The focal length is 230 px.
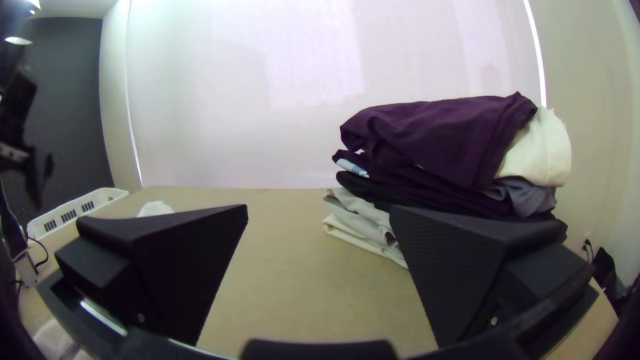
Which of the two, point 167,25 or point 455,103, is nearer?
point 455,103

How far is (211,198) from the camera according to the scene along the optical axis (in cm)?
59.1

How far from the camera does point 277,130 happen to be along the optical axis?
729 mm

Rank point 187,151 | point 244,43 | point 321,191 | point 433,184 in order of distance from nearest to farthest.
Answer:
point 433,184 < point 321,191 < point 244,43 < point 187,151

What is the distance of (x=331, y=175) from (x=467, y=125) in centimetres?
53.2

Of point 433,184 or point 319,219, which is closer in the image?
point 433,184

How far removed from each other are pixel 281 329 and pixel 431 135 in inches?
10.44

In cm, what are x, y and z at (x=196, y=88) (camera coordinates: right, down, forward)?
(-48.8, -25.4, 78.1)

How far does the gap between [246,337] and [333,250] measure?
0.19m

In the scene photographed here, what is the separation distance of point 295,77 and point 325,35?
160 mm

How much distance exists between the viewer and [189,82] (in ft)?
2.57

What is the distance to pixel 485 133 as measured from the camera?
0.19 metres

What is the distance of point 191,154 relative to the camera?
0.85 meters

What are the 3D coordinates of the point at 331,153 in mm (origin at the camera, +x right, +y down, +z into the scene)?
(33, 0, 697)

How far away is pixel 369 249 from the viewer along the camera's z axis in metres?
0.30

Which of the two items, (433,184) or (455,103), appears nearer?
(433,184)

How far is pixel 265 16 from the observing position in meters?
0.65

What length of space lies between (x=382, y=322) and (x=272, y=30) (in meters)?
0.78

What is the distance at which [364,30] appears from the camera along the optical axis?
0.59 meters

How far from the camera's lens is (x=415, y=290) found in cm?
21.3

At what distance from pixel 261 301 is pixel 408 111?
326 mm

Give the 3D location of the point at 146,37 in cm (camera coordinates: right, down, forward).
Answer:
(-90.3, -60.2, 81.1)

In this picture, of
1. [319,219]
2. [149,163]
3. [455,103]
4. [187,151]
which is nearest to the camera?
[455,103]
